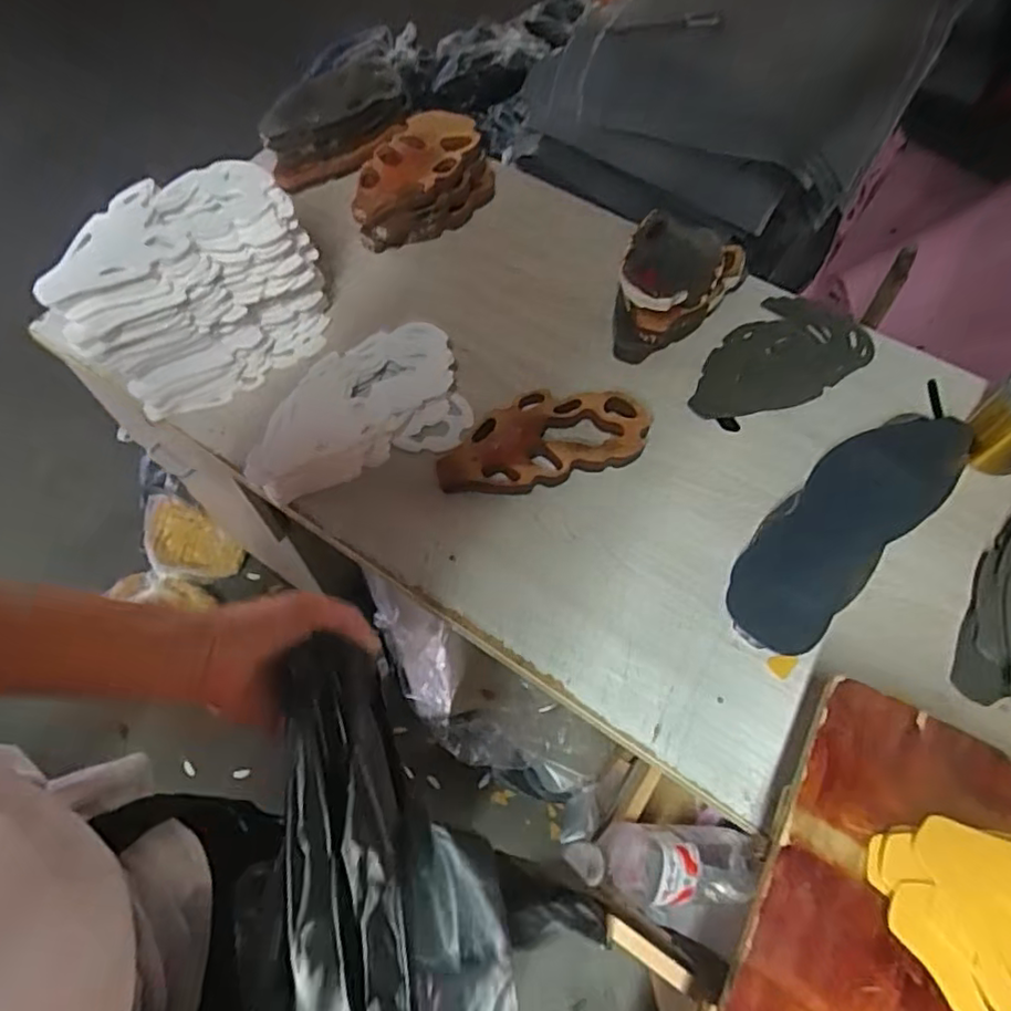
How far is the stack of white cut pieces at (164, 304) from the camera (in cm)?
71.7
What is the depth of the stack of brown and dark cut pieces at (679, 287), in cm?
78.4
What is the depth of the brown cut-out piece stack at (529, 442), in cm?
72.8
